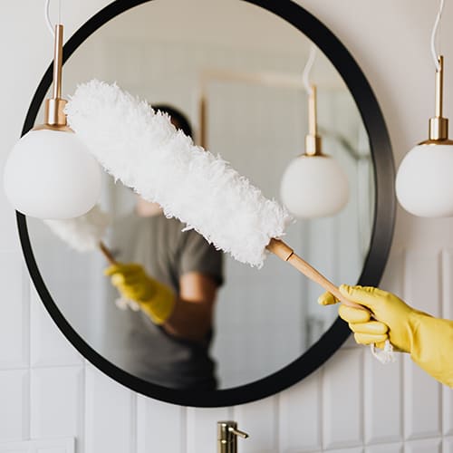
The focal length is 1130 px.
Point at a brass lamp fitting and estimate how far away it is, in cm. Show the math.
Position in the image: (56, 98)
Opposite edges: (53, 130), (60, 24)
Span in pixels = √((60 − 53)² + (130 − 24)²) = 106 px
True span ≈ 15.2 cm
Distance from the camera = focal length × true span / span in pixels = 1130 × 15.2 / 106 = 162.0 cm
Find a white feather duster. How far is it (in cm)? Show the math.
Position in the image: (182, 178)
Opposite edges: (73, 97), (391, 352)
Span in pixels = √((391 − 73)² + (352 − 97)²) = 408 px
True span ≈ 56.4 cm
Distance from the camera = focal length × true span / span in pixels = 1130 × 56.4 / 408 = 156.2 cm
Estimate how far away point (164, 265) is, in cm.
194.3
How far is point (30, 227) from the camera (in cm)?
184.8
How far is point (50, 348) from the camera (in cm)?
188.6
